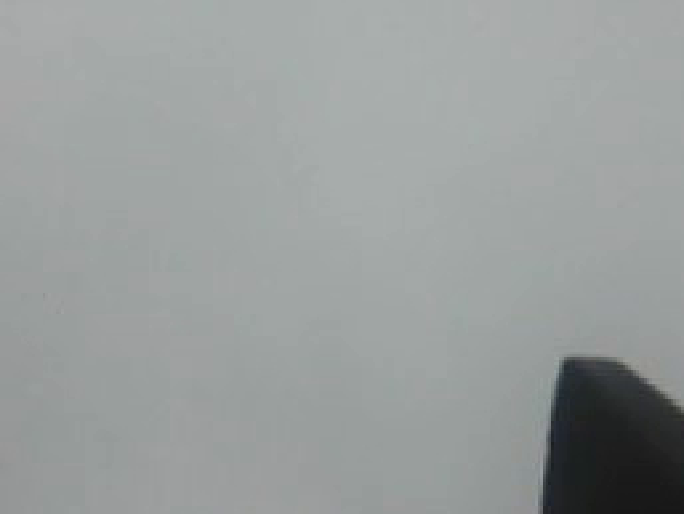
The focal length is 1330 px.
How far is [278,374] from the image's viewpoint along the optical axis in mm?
399

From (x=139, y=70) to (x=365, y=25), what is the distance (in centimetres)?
8.7

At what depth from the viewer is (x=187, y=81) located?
0.470 m

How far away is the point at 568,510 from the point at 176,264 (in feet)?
0.995

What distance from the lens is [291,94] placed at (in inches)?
18.52

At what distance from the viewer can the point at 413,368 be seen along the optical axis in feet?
1.326

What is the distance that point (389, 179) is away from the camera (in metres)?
0.449

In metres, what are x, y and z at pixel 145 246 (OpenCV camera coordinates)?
(-0.063, -0.003, 0.424)

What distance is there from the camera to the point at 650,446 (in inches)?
4.37

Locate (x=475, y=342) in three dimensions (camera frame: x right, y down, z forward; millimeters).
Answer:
(39, 25, 411)

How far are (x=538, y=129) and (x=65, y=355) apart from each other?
18.2 cm

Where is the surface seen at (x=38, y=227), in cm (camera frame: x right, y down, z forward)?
(-9.8, -0.9, 42.5)

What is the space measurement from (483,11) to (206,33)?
0.105 metres

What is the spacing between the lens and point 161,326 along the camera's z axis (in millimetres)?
406

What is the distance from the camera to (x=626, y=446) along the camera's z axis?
0.376ft

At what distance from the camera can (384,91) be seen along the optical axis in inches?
18.69
